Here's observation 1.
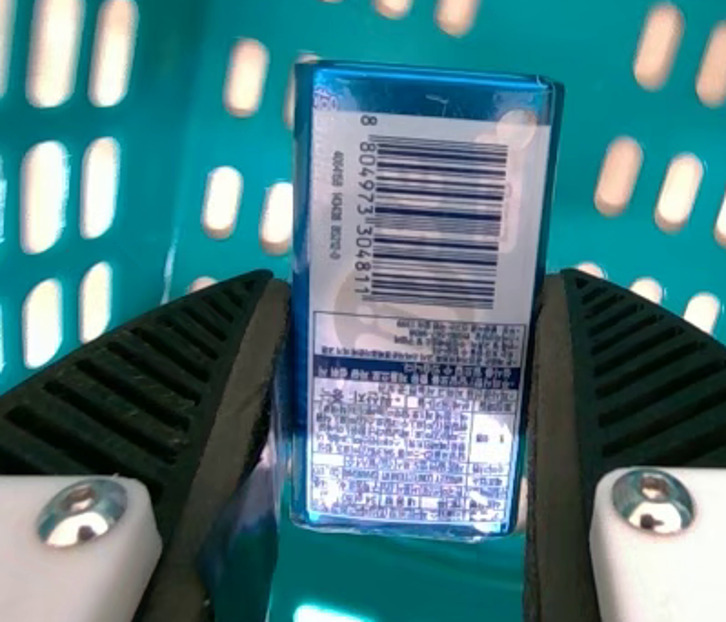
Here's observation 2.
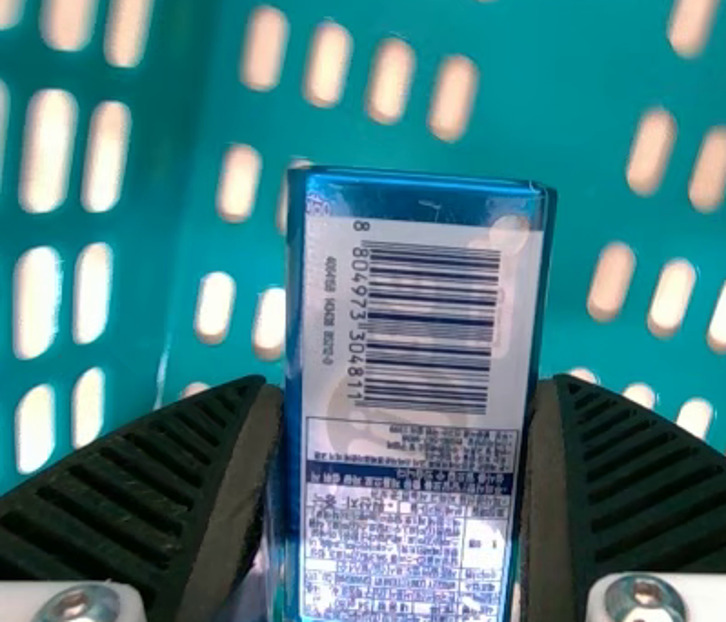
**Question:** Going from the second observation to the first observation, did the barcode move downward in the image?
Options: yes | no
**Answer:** no

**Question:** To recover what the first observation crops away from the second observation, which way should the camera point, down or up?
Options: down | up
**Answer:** up

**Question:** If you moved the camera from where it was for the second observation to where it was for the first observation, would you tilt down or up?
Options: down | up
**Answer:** down

